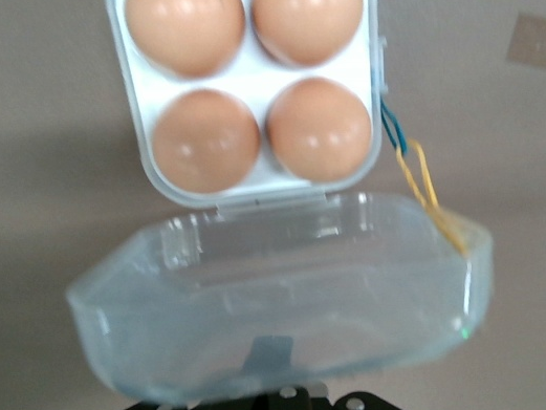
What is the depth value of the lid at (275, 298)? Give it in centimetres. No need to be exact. 10 centimetres
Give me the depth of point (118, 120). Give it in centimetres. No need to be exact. 20 centimetres
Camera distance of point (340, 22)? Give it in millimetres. 142 millimetres
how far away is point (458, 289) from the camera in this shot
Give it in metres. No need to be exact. 0.09 metres
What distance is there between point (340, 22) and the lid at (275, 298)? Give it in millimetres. 99 millimetres
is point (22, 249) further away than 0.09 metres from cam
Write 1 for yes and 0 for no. 1
